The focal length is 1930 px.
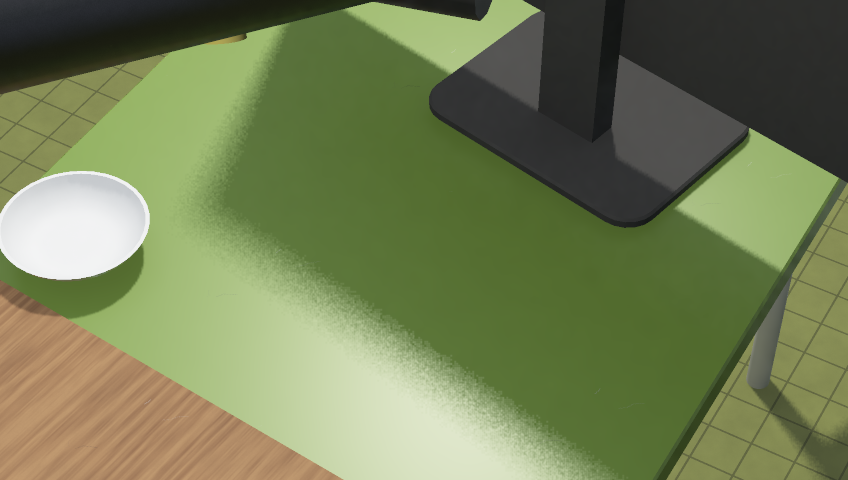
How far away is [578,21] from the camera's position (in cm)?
144.8

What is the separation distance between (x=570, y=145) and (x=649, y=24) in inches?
5.06

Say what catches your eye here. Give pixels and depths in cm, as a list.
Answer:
- monitor (642, 116): 153.9 cm

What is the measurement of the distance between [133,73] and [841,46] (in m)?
1.587

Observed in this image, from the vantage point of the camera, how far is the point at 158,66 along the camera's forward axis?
159.1 cm

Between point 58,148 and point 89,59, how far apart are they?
1.866 meters

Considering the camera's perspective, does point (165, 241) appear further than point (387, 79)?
No

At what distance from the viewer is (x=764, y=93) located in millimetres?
1391

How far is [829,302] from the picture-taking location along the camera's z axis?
96.20 inches

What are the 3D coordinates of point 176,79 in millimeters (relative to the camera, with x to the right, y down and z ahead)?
(-203, -132, 1580)

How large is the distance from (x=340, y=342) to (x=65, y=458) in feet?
0.696

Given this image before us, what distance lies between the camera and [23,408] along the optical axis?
1337mm

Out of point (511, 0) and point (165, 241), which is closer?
point (165, 241)

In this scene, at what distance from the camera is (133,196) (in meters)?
1.455

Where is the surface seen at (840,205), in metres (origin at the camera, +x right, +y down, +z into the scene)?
(0.554, -0.046, 2.565)

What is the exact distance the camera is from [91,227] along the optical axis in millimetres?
1456

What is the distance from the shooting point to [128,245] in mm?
1436

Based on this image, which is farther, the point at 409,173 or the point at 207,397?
the point at 409,173
